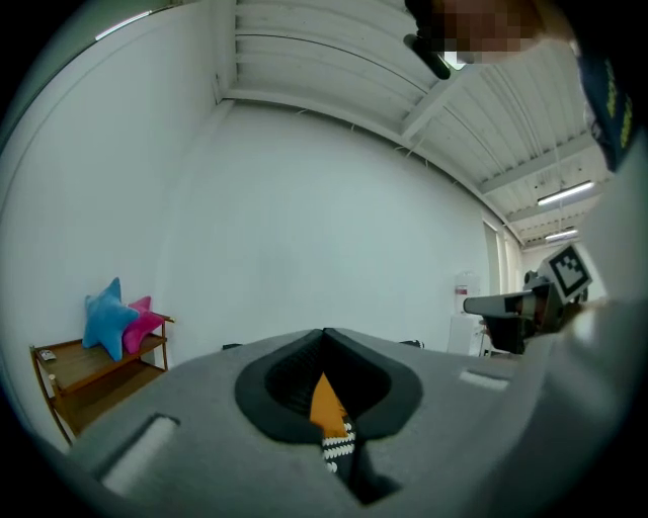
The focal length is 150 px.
* **shallower of the spot at pixel [245, 202] and the spot at pixel [423, 341]:** The spot at pixel [245, 202].
* **the spot at pixel [288, 223] depth value:** 1.05 m.
* **farther from viewpoint the spot at pixel [321, 223] vs the spot at pixel [448, 279]:** The spot at pixel [448, 279].
* **3D distance between the spot at pixel [455, 305] and the spot at pixel [245, 202]:** 2.33 m.
* **depth at the spot at pixel [455, 305]:** 1.42 m.
